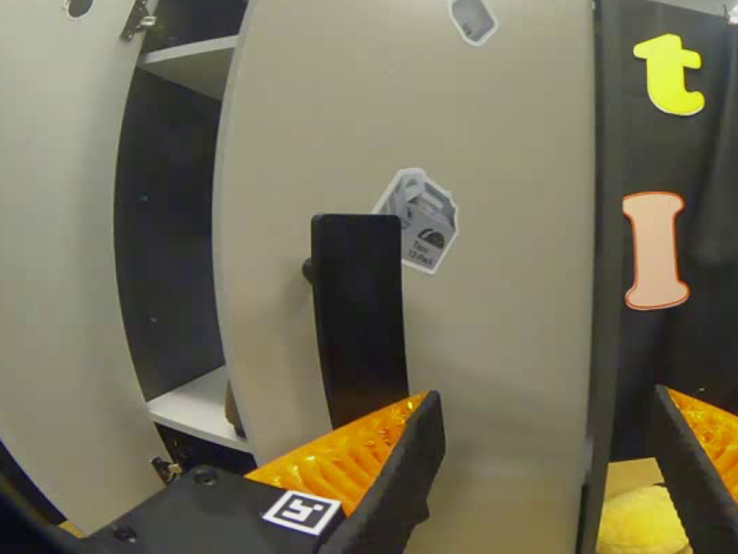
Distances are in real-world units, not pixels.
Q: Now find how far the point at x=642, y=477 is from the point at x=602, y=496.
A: approximately 59.0 centimetres
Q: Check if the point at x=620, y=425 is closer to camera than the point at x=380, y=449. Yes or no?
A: no
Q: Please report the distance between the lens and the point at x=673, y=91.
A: approximately 80.2 centimetres
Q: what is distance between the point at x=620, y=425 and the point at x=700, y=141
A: approximately 83.9 centimetres
